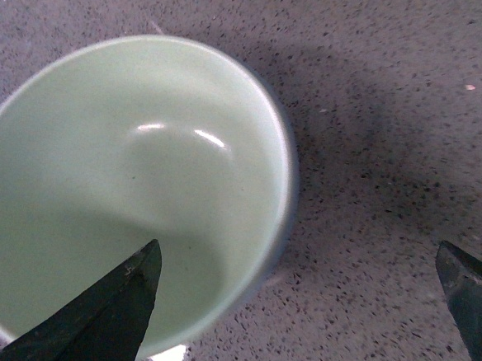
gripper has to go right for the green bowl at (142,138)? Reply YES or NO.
NO.
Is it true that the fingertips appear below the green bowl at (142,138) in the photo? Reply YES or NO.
YES.
